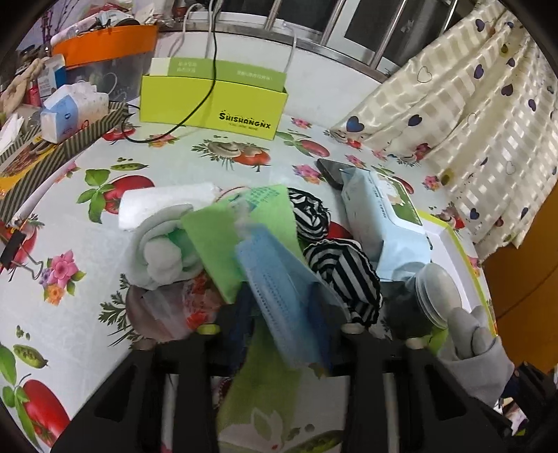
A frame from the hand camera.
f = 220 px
- How far does the green cloth at (218, 237) sit from the spot at (109, 228)? Reply in plain English.
- The green cloth at (218, 237) lies at a distance from the spot at (109, 228) of about 12.8 cm.
- Seen from the camera, which is farther off, the striped black-and-white cloth at (344, 275) or the blue face mask at (289, 296)? Reply in plain English.
- Out of the striped black-and-white cloth at (344, 275) and the blue face mask at (289, 296), the one further from the camera is the striped black-and-white cloth.
- The green cloth at (218, 237) nearer to the lens than the phone at (331, 170)?
- yes
